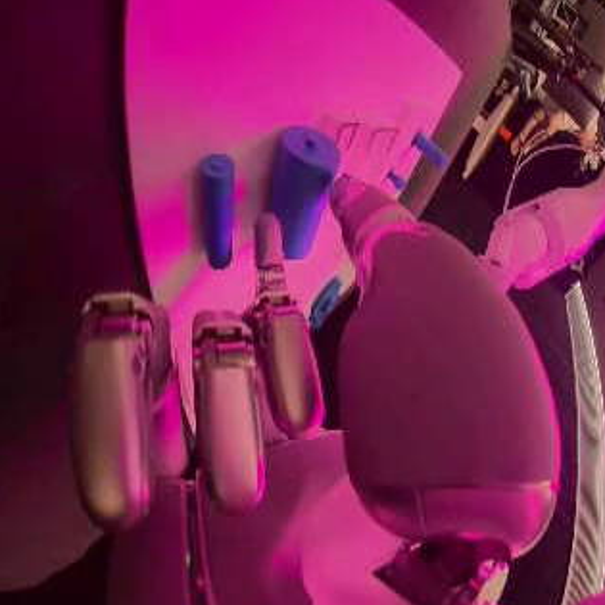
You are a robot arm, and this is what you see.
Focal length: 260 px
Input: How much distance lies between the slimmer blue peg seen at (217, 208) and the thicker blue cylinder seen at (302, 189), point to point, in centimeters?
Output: Around 4.5 centimeters
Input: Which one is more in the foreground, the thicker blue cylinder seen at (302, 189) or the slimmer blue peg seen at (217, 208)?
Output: The slimmer blue peg
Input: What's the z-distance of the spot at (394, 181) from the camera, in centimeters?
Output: Around 26.2 centimeters
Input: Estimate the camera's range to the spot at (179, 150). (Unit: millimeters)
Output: Around 91 millimeters
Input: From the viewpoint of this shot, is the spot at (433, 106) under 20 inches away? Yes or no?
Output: Yes
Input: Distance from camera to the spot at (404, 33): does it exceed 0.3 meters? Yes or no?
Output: No
